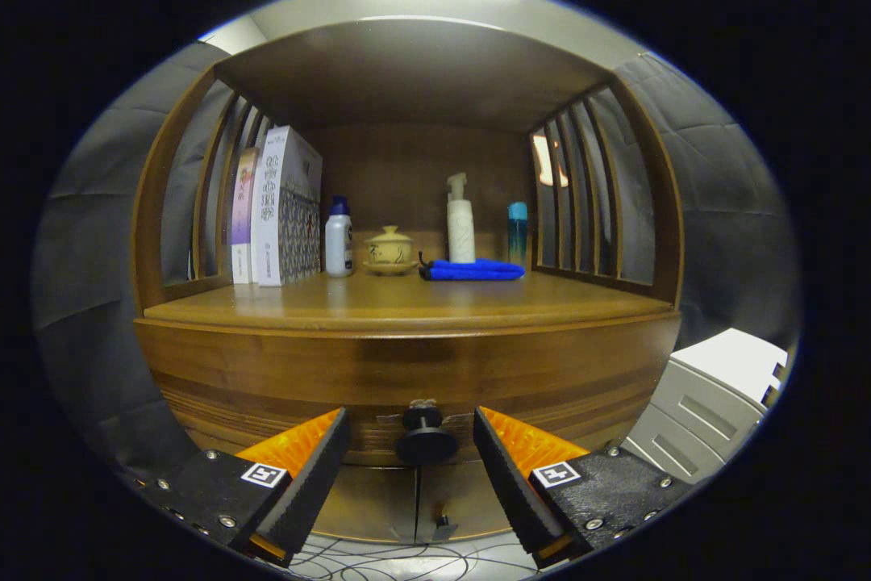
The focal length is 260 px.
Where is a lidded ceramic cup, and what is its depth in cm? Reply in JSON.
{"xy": [389, 248], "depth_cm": 36.8}
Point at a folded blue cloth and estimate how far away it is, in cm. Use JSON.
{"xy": [473, 270], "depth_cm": 33.7}
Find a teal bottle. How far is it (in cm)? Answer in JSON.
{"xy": [516, 232], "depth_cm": 40.1}
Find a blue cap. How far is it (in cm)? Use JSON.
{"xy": [339, 205], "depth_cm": 35.4}
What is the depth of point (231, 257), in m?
0.312
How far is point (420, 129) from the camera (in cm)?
42.9
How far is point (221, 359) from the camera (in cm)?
15.7
